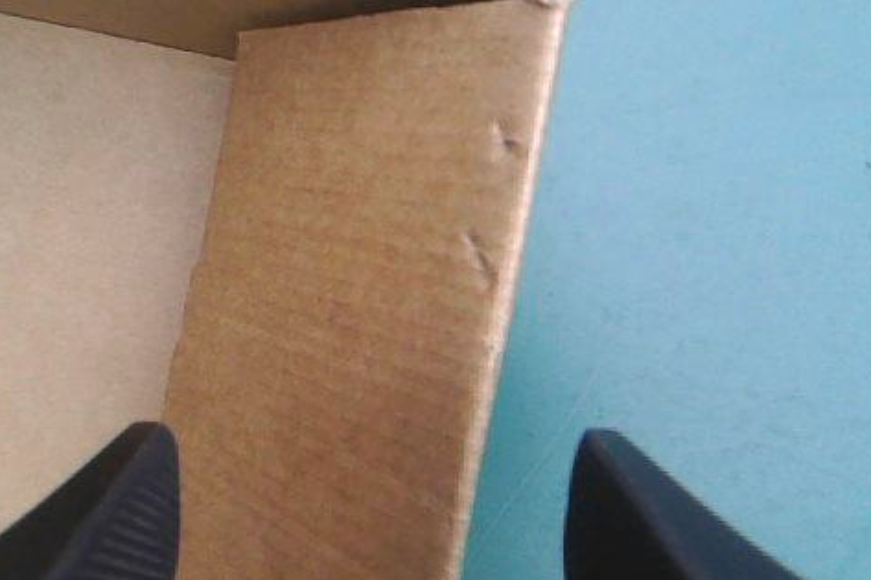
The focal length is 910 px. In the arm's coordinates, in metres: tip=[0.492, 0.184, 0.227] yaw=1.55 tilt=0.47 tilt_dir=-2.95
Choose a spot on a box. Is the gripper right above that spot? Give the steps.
Box: pixel (113, 127)
Where the gripper would land: (393, 454)
Offset right in the picture ≈ -0.089 m
Offset up in the picture ≈ 0.080 m
Picture right, in the arm's axes = (cos(yaw), sin(yaw)) = (cos(1.55), sin(1.55)) = (0.021, 1.000)
Picture up, in the arm's axes = (-sin(yaw), cos(yaw)) = (-1.000, 0.021)
Move = offset right * picture right + offset up * picture up = -0.089 * (0.021, 1.000) + 0.080 * (-1.000, 0.021) = (-0.082, -0.087) m
New position = tip + move = (0.492, 0.184) + (-0.082, -0.087) = (0.410, 0.097) m
Distance to move = sqrt((-0.082)^2 + (-0.087)^2) = 0.120 m
Lined up (within 0.02 m)? 0.120 >= 0.02, so no
